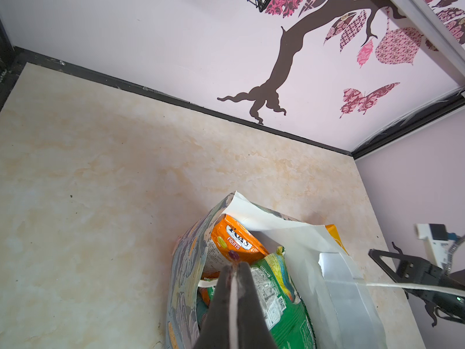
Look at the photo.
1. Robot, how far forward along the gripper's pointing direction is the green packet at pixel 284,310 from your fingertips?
Approx. 6.1 cm.
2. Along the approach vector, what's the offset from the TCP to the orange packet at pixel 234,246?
Approx. 10.0 cm.
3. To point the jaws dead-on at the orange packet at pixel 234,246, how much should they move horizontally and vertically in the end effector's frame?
Right by 0.4 cm, then down by 8.9 cm.
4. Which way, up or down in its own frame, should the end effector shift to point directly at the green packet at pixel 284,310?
Down.
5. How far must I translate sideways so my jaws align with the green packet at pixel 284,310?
Right by 5.8 cm.
